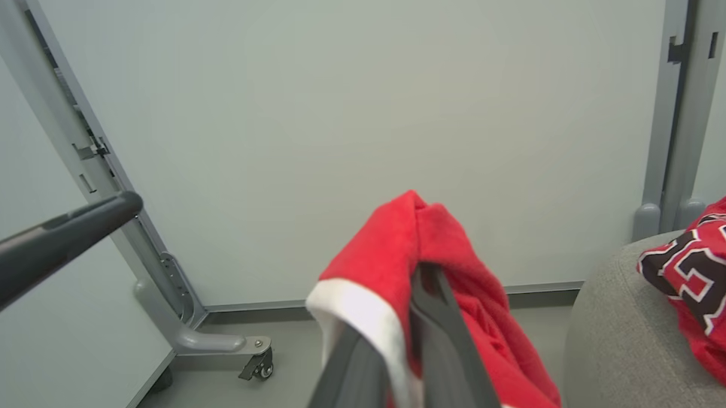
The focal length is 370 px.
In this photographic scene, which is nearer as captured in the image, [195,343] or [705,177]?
[705,177]

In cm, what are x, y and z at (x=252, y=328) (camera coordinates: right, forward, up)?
(-26.7, 90.4, -30.5)

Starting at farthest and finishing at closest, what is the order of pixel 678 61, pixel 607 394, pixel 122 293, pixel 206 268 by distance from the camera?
pixel 206 268, pixel 122 293, pixel 678 61, pixel 607 394

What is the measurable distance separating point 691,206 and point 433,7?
1.713ft

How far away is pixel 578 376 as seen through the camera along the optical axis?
371mm

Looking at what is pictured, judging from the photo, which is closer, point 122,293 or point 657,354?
point 657,354

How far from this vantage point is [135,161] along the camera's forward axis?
739mm

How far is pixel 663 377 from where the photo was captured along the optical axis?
0.806ft

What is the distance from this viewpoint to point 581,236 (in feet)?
2.066

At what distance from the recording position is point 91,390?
23.73 inches

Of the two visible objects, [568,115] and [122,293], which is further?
[122,293]

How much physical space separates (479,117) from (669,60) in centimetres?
27.6

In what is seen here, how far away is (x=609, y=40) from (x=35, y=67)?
868 mm

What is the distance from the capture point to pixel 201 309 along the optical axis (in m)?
0.890

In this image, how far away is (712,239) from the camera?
0.742 ft

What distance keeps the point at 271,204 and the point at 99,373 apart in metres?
0.400

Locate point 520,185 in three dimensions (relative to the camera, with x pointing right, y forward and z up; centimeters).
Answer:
(27.0, 61.2, 3.1)

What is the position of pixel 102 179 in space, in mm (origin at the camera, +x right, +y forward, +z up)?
(-484, 715, 44)

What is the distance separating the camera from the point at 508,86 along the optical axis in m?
0.549

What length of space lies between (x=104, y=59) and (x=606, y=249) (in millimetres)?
939

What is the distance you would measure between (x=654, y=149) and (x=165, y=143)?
842 millimetres

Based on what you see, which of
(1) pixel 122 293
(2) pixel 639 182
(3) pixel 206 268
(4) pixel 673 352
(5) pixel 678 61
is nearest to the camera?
(4) pixel 673 352

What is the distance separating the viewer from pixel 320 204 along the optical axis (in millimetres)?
705
